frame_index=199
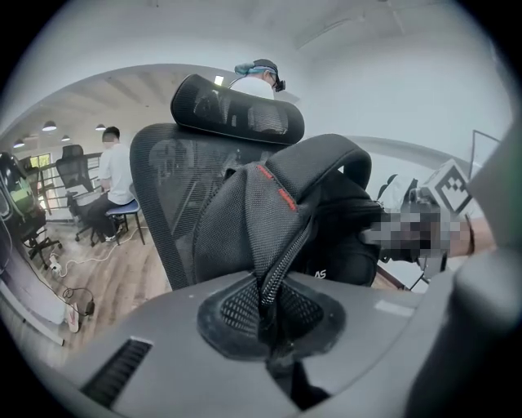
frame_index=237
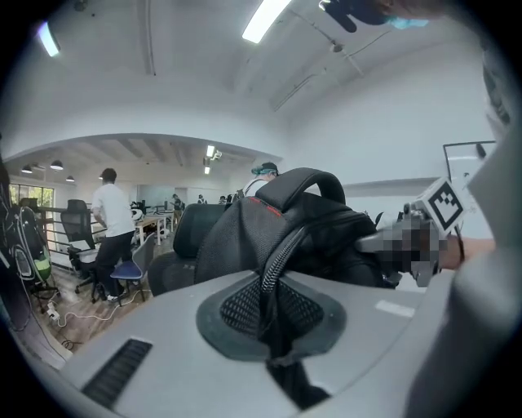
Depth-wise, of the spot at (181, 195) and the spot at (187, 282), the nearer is the spot at (187, 282).
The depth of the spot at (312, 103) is 1.77 m.
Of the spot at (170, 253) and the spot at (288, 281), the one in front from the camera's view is the spot at (288, 281).
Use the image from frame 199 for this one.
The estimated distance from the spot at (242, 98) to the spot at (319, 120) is 1.97 m.
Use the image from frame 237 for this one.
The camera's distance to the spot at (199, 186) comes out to 4.98 m.
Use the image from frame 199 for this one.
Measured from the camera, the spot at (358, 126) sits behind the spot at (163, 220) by 0.90 m.
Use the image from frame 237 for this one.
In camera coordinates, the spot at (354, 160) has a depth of 1.29 m.
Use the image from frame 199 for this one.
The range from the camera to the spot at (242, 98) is 0.26 m.
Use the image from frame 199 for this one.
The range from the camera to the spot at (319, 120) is 1.60 m.
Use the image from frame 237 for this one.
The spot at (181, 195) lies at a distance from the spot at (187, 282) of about 5.54 m.
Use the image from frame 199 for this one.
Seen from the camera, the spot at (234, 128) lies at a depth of 0.27 m.
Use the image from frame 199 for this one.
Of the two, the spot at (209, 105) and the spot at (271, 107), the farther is the spot at (271, 107).
